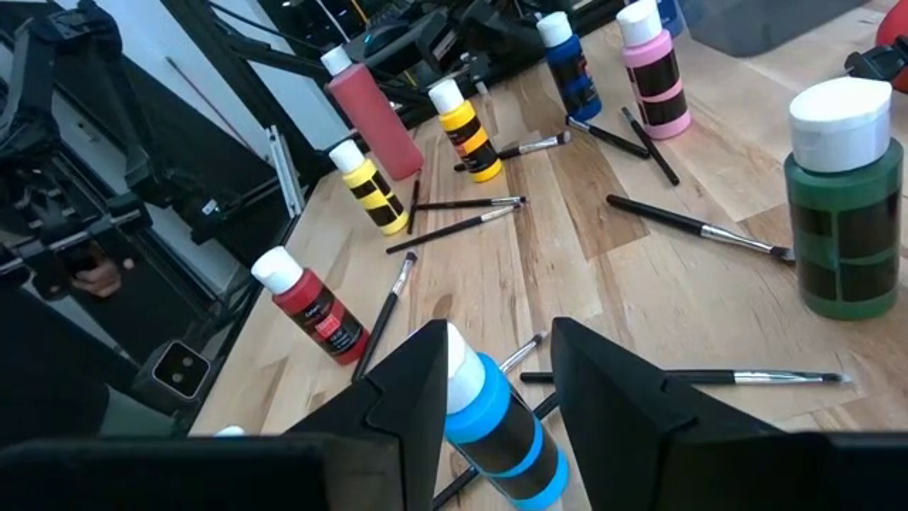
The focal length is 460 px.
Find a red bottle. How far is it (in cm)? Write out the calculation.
Pixel: (358, 94)
Edges: (329, 51), (411, 173)
Size in pixels = √((411 − 329)² + (173 − 51)²) = 147 px
True size ≈ 16.5 cm
Distance from the camera = focal length × true size / size in pixels = 460 × 16.5 / 147 = 51.6 cm
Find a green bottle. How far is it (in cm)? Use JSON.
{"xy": [843, 162], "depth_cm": 15.7}
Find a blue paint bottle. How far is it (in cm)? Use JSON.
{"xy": [565, 57], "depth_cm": 41.1}
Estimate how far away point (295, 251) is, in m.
0.58
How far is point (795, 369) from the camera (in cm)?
19.5
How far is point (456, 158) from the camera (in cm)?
54.6
